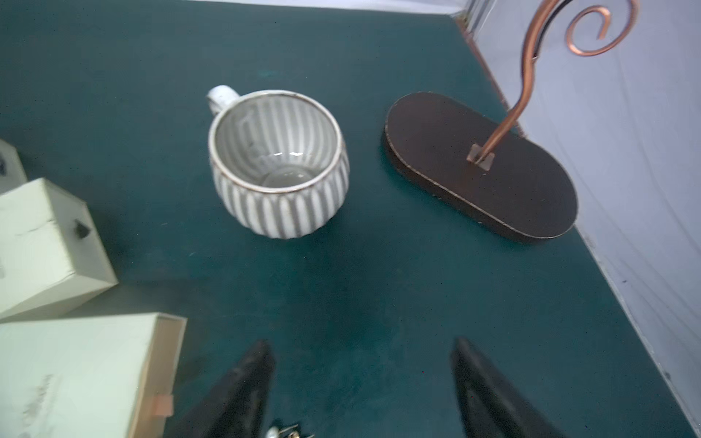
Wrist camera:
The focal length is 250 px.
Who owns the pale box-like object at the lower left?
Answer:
I can't tell from the photo.
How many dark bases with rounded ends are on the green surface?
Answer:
There is one dark base with rounded ends.
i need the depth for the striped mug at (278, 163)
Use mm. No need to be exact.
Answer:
230 millimetres
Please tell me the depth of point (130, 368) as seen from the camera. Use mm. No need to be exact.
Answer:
142 millimetres
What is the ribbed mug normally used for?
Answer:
Holding drinks.
